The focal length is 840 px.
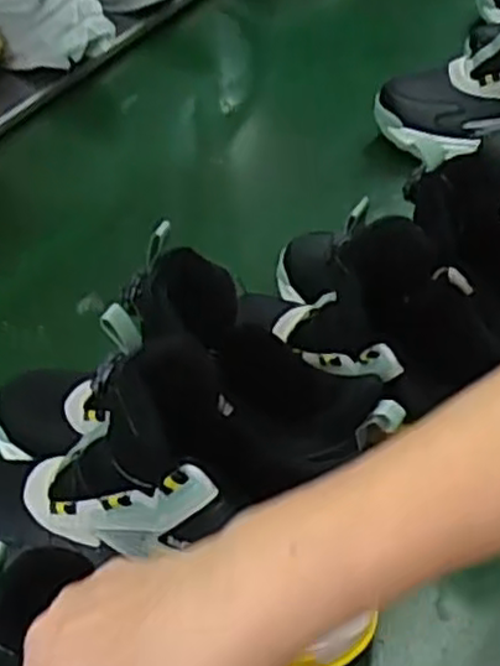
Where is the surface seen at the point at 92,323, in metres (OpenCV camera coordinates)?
(-0.140, -0.005, 0.755)

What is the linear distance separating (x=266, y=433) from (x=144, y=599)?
0.24 metres

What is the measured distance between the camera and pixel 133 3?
1.13 meters

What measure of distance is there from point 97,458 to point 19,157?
565 mm

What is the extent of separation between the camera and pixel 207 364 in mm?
480

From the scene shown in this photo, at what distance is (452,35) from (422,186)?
73.7 cm

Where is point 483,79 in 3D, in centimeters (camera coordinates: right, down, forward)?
(22.5, -23.9, 84.7)

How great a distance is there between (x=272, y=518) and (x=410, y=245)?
0.33 m

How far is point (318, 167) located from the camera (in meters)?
0.89

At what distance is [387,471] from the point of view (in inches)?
10.08

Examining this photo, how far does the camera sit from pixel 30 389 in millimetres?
613

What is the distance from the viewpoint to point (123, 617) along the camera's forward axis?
0.863ft

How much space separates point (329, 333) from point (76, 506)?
0.667ft

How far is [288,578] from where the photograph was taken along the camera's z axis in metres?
0.24

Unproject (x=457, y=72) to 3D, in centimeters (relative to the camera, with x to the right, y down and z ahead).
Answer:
(20.3, -24.9, 85.9)

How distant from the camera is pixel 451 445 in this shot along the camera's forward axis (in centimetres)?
25.2

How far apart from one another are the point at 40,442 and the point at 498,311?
1.055 feet

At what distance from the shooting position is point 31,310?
2.532ft
